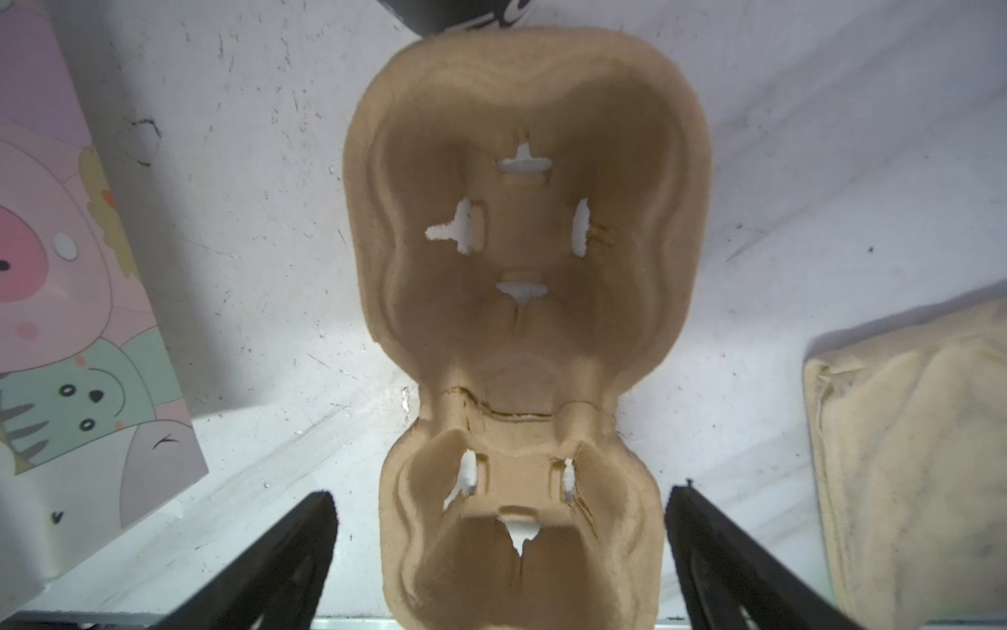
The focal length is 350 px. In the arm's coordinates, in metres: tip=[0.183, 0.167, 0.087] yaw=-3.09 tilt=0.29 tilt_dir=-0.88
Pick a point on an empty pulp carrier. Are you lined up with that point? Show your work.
Empty pulp carrier: at (523, 245)
Where the gripper would land: (508, 438)
Gap right in the picture: about 0.000 m
Gap up in the picture: about 0.059 m
Picture right, in the arm's axes = (cos(yaw), sin(yaw)) = (cos(-3.09), sin(-3.09)) = (-0.999, -0.052)
Picture up, in the arm's axes = (-sin(yaw), cos(yaw)) = (0.052, -0.999)
Move = gap right * picture right + gap up * picture up = 0.000 * (-0.999, -0.052) + 0.059 * (0.052, -0.999) = (0.003, -0.059) m
Target = tip + move = (0.183, 0.167) + (0.003, -0.059) = (0.186, 0.108) m
Length of the move = sqrt(0.003^2 + (-0.059)^2) = 0.059 m
Lined up (within 0.02 m)? 0.059 >= 0.02, so no
